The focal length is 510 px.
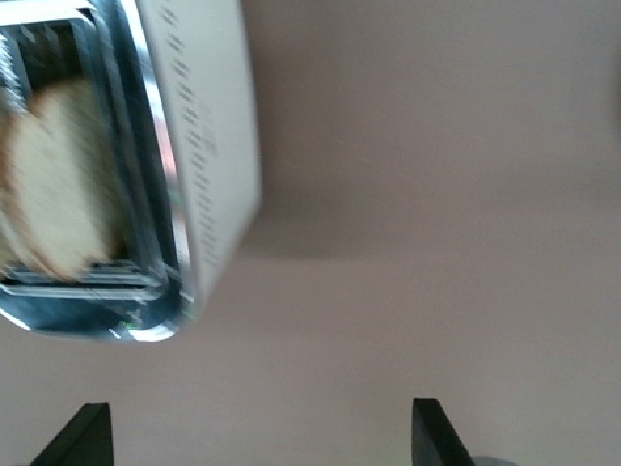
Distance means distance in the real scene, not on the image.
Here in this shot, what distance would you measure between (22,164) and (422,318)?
1.241 ft

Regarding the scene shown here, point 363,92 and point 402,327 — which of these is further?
point 402,327

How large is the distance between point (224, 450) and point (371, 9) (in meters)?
0.54

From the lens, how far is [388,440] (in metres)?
0.59

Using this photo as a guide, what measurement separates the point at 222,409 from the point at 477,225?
1.196 feet

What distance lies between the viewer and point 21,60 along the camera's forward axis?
24.4cm

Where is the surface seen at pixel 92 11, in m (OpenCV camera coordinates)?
(-0.099, -0.101, 0.224)

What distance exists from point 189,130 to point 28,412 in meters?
0.57

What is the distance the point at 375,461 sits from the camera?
23.85 inches

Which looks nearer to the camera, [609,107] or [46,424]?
[609,107]

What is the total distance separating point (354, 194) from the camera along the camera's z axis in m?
0.45

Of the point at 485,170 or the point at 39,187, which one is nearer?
the point at 39,187

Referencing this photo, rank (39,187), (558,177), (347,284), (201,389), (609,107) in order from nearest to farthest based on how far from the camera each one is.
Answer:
1. (39,187)
2. (609,107)
3. (558,177)
4. (347,284)
5. (201,389)

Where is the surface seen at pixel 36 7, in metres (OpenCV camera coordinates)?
(-0.127, -0.104, 0.227)

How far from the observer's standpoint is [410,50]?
385 millimetres

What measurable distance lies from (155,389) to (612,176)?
0.52 metres

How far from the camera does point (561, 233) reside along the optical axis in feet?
1.44

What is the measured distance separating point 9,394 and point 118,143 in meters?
0.55

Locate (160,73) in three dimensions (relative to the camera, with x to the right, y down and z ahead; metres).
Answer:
(-0.074, -0.079, 0.247)

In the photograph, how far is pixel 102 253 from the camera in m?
0.29

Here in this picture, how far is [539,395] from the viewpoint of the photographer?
52.4 cm

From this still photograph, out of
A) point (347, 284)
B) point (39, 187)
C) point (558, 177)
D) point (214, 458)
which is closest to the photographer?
point (39, 187)

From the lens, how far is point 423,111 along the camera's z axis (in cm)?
40.6
